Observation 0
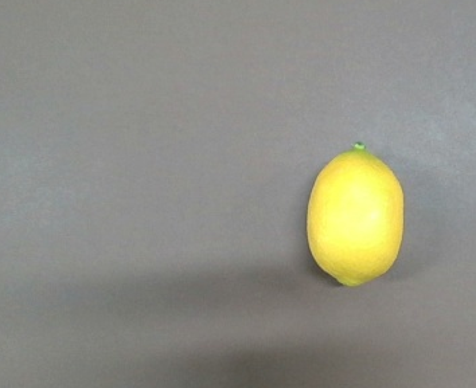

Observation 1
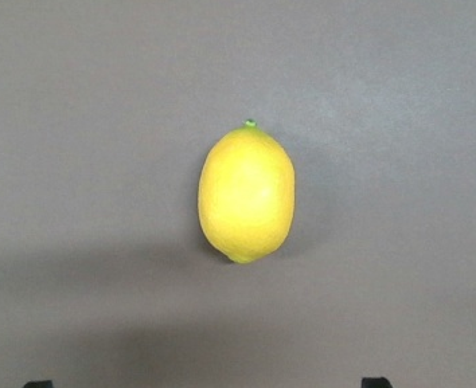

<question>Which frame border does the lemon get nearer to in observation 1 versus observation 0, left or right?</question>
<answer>left</answer>
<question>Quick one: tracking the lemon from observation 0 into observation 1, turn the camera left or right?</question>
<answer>left</answer>
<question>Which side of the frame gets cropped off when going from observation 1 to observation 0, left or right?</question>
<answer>right</answer>
